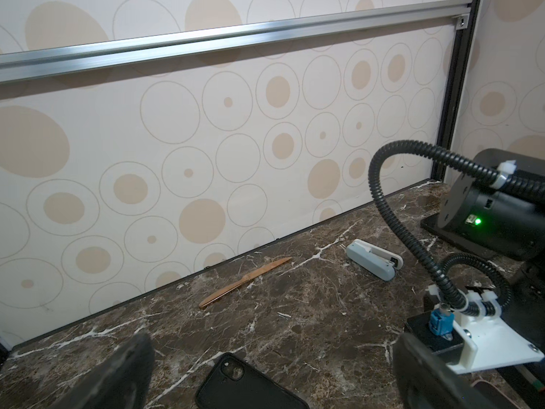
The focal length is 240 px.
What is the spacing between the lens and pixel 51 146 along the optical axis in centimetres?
40.6

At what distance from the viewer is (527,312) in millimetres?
195

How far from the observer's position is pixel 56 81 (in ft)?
1.242

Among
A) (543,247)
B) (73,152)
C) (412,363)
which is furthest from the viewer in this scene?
(73,152)

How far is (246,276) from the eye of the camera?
1.713ft

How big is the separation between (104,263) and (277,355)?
0.392 m

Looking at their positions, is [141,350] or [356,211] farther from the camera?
[356,211]

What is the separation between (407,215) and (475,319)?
0.489 metres

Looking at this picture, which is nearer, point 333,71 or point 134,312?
point 134,312

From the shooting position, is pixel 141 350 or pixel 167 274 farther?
pixel 167 274

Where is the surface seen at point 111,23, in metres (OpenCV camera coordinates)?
(-0.248, -0.261, 0.380)

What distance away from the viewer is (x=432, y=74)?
2.236 ft

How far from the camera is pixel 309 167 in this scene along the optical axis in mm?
634

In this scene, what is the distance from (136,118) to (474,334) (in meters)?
0.531

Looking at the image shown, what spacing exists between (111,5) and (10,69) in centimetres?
16.2

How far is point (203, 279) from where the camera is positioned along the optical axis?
0.540 metres

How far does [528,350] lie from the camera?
18.4 cm

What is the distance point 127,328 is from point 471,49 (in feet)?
3.373

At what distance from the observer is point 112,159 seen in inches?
17.65

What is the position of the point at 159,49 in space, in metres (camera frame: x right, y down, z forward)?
(-0.179, -0.230, 0.391)

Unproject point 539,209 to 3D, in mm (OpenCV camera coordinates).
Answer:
(188, 3, 172)

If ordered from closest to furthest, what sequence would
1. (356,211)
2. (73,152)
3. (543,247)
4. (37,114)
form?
(543,247) < (37,114) < (73,152) < (356,211)

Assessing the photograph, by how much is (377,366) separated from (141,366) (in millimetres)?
359
